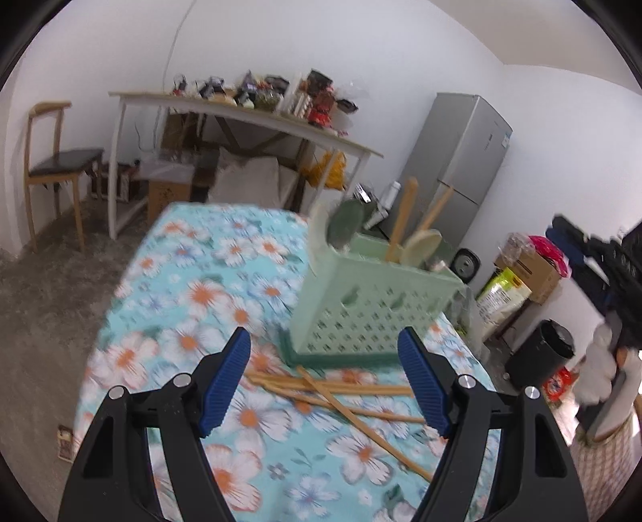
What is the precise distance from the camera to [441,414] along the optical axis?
0.209ft

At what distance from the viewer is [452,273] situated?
0.285 meters

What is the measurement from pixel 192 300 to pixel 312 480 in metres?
0.228

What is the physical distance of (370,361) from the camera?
0.289 metres

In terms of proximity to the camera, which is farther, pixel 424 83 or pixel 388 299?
pixel 424 83

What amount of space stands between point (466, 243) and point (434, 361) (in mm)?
2538

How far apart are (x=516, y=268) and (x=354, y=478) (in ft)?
6.009

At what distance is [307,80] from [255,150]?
0.667 meters

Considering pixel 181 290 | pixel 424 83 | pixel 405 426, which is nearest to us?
pixel 405 426

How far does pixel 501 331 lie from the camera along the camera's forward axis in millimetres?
1579

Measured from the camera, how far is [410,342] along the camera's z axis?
99 millimetres

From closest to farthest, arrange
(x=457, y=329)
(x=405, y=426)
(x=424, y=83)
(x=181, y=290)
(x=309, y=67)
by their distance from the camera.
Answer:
(x=405, y=426), (x=181, y=290), (x=457, y=329), (x=309, y=67), (x=424, y=83)

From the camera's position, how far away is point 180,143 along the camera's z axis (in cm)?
130.0

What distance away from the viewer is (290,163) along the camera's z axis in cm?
168.0

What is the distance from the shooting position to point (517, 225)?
1640 mm

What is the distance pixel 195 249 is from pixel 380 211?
7.037 ft

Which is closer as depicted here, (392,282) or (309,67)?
(392,282)

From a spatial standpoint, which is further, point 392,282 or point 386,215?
point 386,215

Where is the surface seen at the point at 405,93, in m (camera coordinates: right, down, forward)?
(0.801, -1.680, 1.801)

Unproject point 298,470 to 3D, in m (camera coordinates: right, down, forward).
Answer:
(-0.019, 0.169, 0.159)

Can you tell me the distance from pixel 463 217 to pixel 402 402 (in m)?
2.235

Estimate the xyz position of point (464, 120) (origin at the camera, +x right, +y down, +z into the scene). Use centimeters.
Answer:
(118.3, -123.9, 150.4)

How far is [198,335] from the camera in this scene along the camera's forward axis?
0.220m
